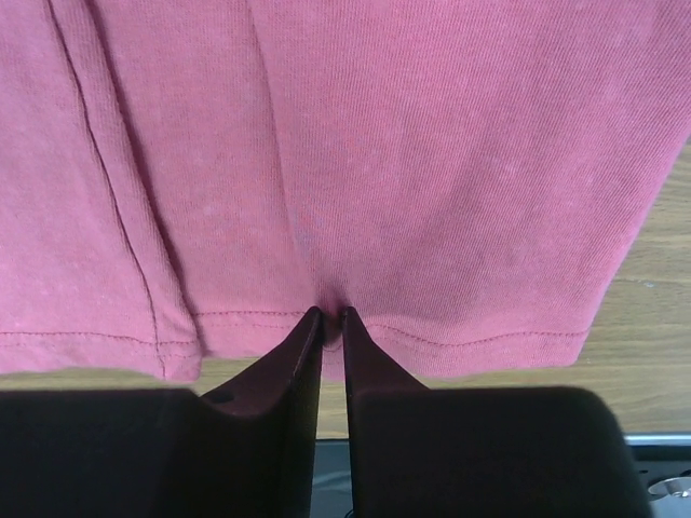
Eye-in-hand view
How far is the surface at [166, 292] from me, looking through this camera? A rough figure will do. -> 15cm
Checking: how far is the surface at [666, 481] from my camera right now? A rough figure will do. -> 28cm
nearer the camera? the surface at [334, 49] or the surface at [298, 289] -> the surface at [334, 49]
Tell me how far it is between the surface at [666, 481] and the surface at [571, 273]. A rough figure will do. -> 24cm
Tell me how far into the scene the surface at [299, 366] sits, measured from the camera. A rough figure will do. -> 10cm
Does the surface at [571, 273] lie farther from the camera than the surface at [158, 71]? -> yep
